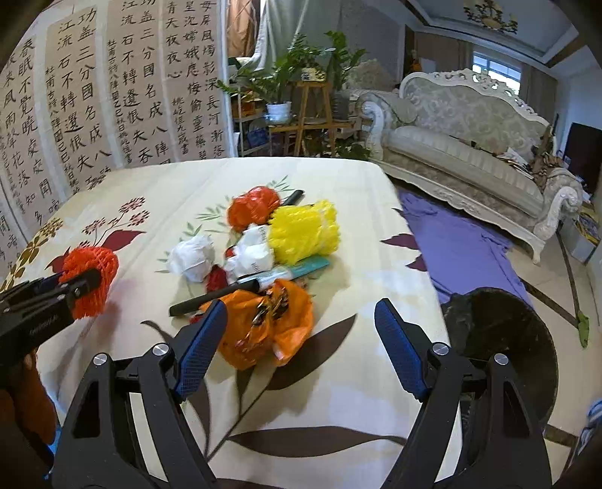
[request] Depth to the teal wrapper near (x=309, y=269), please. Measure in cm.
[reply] 20.7 centimeters
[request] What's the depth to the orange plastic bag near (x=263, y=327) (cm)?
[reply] 13.4 centimeters
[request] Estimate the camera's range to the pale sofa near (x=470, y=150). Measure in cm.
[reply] 118.4 centimeters
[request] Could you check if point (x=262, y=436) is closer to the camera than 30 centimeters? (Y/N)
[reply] Y
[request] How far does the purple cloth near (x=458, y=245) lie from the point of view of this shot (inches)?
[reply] 46.0 inches
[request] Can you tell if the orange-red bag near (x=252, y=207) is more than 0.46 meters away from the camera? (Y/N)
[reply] N
